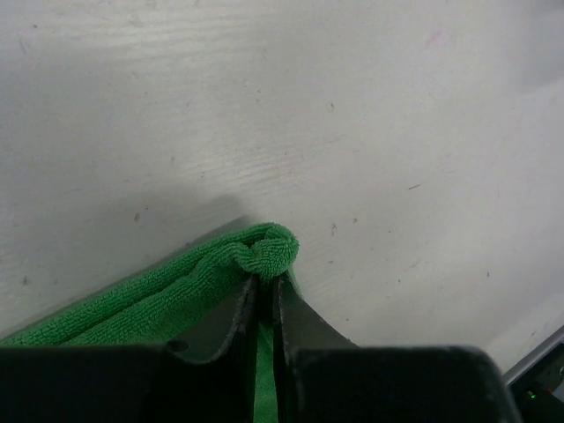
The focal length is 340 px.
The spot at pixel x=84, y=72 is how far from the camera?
11cm
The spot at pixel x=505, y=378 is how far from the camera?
39cm
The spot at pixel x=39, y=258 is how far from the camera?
12cm
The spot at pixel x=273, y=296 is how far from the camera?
11cm
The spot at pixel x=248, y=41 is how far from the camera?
14cm
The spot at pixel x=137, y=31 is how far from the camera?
12cm
